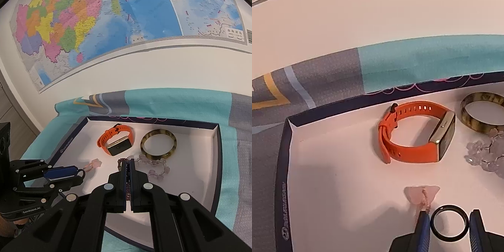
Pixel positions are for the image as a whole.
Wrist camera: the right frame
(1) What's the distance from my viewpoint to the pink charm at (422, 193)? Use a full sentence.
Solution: In this image, the depth of the pink charm at (422, 193) is roughly 15.8cm.
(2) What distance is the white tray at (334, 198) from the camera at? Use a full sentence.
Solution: Along the camera's viewing axis, the white tray at (334, 198) is 16.9cm out.
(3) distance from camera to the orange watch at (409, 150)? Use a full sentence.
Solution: The distance between the lens and the orange watch at (409, 150) is 17.3cm.
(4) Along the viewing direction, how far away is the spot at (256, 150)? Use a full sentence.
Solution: The spot at (256, 150) has a depth from the camera of 22.6cm.
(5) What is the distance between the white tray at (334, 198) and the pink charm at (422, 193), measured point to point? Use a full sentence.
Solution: A string stretched from the white tray at (334, 198) to the pink charm at (422, 193) would measure 6.7cm.
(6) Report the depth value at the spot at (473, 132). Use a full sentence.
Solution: Relative to the camera, the spot at (473, 132) sits at a depth of 19.9cm.
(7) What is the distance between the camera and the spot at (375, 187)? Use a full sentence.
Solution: The spot at (375, 187) is at a depth of 17.1cm.
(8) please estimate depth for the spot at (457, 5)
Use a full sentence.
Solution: The scene depth at the spot at (457, 5) is 26.1cm.
